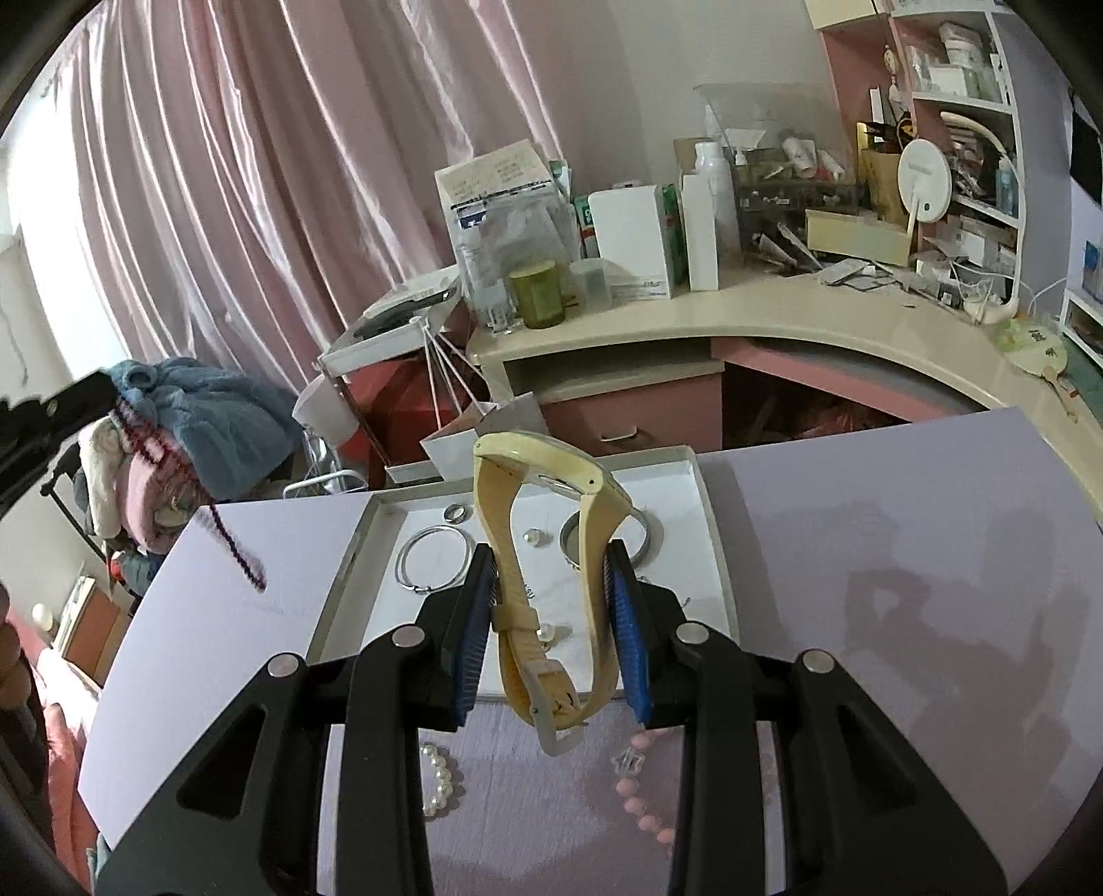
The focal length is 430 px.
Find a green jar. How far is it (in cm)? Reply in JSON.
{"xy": [538, 297], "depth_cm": 63.2}
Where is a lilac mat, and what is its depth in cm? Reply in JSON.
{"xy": [862, 552], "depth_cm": 23.5}
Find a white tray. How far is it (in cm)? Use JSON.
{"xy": [711, 524], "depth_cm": 27.6}
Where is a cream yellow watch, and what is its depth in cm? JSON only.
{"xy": [552, 552], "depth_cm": 31.7}
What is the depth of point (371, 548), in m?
0.359
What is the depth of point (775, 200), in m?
0.663
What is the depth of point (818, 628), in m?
0.210
